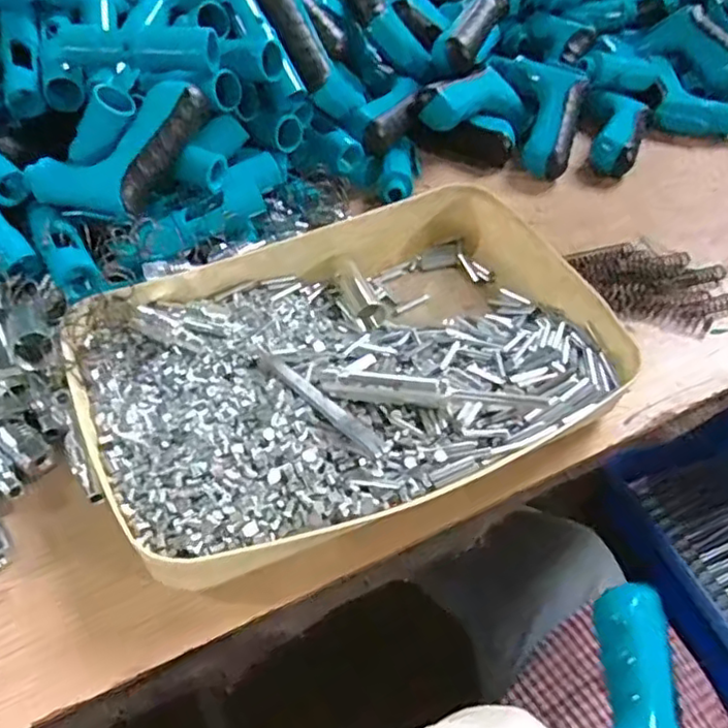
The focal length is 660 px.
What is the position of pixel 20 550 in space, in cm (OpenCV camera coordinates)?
(-19.6, 10.6, 36.8)

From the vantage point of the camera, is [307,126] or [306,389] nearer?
[306,389]

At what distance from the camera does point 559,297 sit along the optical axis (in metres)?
0.48

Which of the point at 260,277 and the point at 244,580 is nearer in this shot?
the point at 244,580

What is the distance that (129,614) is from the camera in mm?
349

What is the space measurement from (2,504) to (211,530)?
0.14m

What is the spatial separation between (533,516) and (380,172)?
34.7 centimetres

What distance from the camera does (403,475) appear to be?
1.192ft

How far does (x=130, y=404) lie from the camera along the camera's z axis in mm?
408

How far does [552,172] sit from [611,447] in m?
0.29

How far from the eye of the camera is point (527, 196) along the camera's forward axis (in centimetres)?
61.0

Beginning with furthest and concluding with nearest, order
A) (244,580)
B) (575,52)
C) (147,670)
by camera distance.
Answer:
(575,52) > (244,580) > (147,670)

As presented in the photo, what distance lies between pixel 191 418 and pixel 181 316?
3.56 inches

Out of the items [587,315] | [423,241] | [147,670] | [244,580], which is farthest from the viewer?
[423,241]

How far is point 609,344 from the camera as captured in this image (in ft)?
1.44

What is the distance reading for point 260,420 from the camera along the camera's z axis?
0.39 metres

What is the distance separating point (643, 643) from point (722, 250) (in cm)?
34.4

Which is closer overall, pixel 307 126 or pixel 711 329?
pixel 711 329

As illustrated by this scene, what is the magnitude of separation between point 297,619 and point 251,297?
23.1 centimetres

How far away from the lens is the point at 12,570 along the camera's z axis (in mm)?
361

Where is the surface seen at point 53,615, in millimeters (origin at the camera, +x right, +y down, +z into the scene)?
(-167, 135, 347)

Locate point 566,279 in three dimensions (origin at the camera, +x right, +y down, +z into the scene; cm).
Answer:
(14.2, -5.9, 46.6)

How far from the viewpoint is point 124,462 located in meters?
0.36
